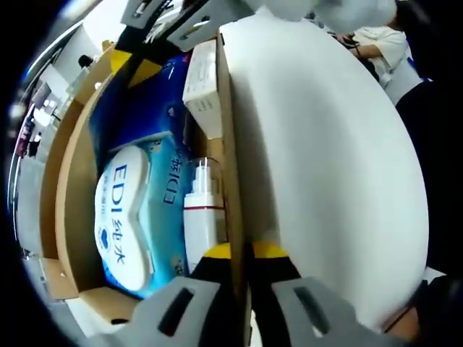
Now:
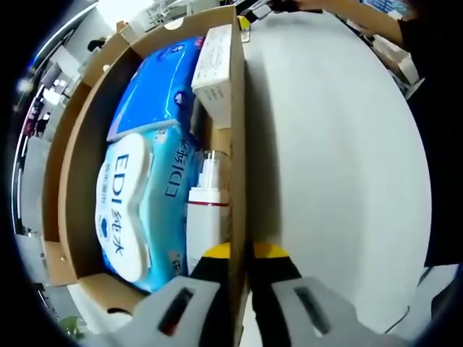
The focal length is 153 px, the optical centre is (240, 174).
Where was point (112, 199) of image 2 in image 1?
[112, 209]
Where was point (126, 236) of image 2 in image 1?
[127, 244]
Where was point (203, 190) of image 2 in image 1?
[198, 195]
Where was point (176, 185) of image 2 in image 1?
[174, 192]
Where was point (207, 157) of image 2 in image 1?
[199, 165]
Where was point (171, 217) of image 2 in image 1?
[170, 223]
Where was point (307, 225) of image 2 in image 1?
[302, 222]
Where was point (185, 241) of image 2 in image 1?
[185, 247]
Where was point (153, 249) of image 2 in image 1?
[155, 254]
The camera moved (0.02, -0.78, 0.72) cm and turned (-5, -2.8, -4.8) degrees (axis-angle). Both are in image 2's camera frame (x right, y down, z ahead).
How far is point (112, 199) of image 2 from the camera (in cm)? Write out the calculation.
In image 1: (112, 209)
Lens distortion: too large to triangulate
Depth ≈ 8.3 cm
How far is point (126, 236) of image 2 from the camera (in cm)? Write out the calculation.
In image 1: (127, 244)
Lens distortion: too large to triangulate
Depth ≈ 7.5 cm
